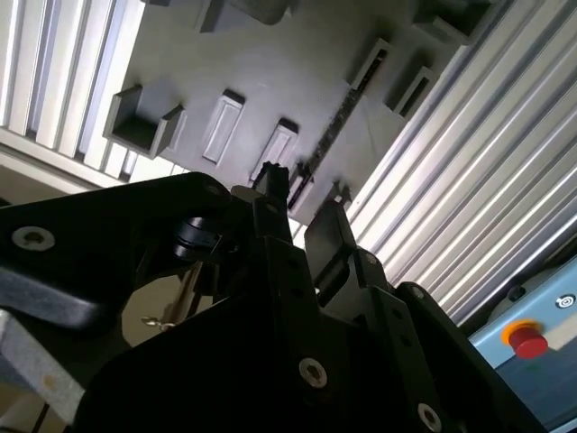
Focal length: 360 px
(1) Depth estimate for the surface at column 341, row 188, please. Answer in a sentence.
Solution: That's 12.0 inches.
(2) farther from camera: the surface at column 517, row 280 or the surface at column 325, row 259? Answer in a sentence.
Solution: It would be the surface at column 517, row 280.
(3) What's the range from the camera to the surface at column 459, row 108? Answer in a sentence.
Solution: The depth is 11.0 inches.
(4) How far does the surface at column 325, row 259 sit from the surface at column 517, row 280? Tell me briefly.
Solution: ~12.9 inches
(5) 7 inches: is the surface at column 283, row 145 farther than that from the camera? (Y/N)
Solution: Y
(6) The surface at column 20, row 23 or the surface at column 553, row 199, which one's closer? Answer in a sentence.
Solution: The surface at column 20, row 23 sits closer.
(7) What's the distance between the surface at column 341, row 188 and the surface at column 20, row 23? Tell me briefly.
Solution: Approximately 10.6 inches.
(8) Straight-line distance, the surface at column 459, row 108 to the surface at column 553, row 199? Answer in a sentence.
Solution: They're about 5.1 inches apart.
